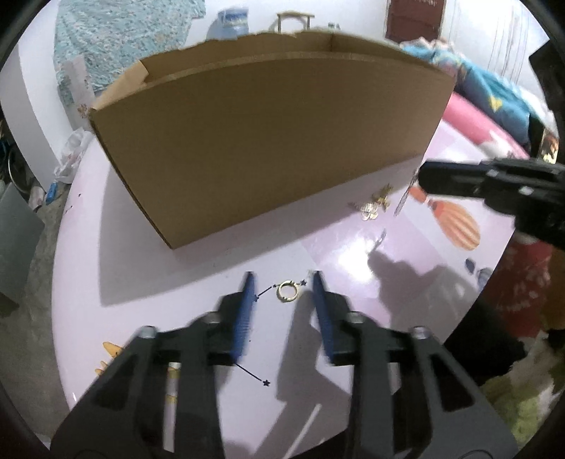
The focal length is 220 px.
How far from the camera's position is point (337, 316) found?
0.268ft

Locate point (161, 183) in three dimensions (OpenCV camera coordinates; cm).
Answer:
(-6.4, -2.2, 10.0)

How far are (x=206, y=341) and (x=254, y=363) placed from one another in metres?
0.057

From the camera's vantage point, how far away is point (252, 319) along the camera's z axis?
120mm

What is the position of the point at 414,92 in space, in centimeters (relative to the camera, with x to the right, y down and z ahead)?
(10.4, -10.5, 12.6)

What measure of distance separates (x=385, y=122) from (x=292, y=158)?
0.275 ft

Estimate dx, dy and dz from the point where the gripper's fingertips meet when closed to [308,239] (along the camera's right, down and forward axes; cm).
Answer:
(1.8, -2.4, 2.3)

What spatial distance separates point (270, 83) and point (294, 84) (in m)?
0.013

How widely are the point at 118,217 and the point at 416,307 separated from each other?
10.19 inches

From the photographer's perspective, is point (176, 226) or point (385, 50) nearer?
point (176, 226)

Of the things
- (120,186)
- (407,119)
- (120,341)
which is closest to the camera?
(120,341)

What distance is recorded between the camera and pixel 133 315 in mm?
113

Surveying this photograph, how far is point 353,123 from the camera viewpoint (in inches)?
5.08

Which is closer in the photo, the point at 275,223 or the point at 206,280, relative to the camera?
the point at 206,280

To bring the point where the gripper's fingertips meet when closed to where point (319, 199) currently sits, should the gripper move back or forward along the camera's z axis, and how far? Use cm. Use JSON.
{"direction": "forward", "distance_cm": 4.5}

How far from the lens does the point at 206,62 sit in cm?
21.1

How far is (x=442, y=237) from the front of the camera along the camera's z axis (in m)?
0.154

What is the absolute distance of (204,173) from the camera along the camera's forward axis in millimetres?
110

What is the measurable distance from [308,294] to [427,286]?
9.1cm

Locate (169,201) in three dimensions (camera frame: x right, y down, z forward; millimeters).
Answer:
(-66, -14, 111)

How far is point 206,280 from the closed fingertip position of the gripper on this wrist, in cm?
5.1

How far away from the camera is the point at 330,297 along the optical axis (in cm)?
9.4

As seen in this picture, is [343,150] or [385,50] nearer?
[343,150]

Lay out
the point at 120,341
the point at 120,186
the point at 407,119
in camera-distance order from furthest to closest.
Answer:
the point at 120,186
the point at 407,119
the point at 120,341

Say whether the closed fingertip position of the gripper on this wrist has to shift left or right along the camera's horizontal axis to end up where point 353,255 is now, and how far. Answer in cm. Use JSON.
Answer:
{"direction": "right", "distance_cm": 4.9}

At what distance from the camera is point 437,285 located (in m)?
0.131
